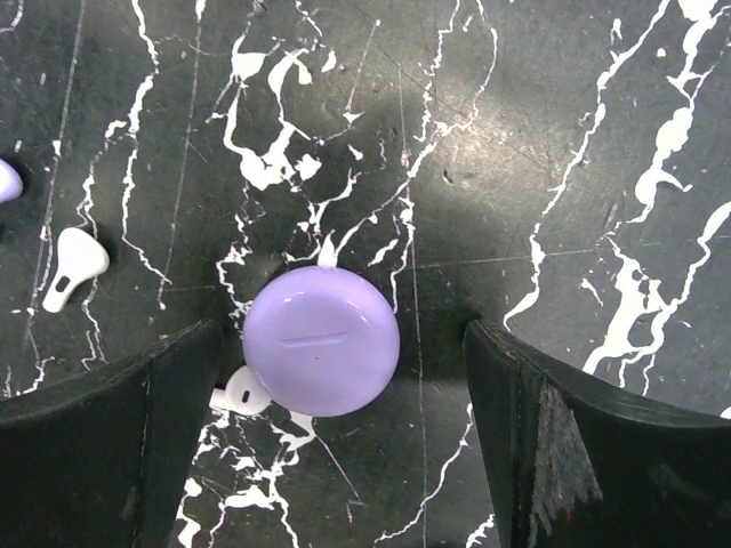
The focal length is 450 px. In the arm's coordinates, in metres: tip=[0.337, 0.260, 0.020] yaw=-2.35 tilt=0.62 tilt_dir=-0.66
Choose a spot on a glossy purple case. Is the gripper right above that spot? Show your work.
Glossy purple case: at (320, 340)
Where the gripper would land: (341, 328)
Gap right in the image ≈ -0.005 m
Gap up in the image ≈ 0.002 m
Image right, in the arm's axes = (cos(yaw), sin(yaw)) = (cos(-2.35), sin(-2.35)) = (-0.703, -0.711)
Image up, in the arm's axes = (-sin(yaw), cos(yaw)) = (0.711, -0.703)
Move = gap right × image right + gap up × image up = -0.005 × (-0.703, -0.711) + 0.002 × (0.711, -0.703) = (0.005, 0.002) m
Target = tip + move = (0.337, 0.260) + (0.005, 0.002) = (0.342, 0.262) m
Distance to move = √(0.005² + 0.002²) = 0.005 m
Lined up (within 0.02 m)? 0.005 < 0.02, so yes
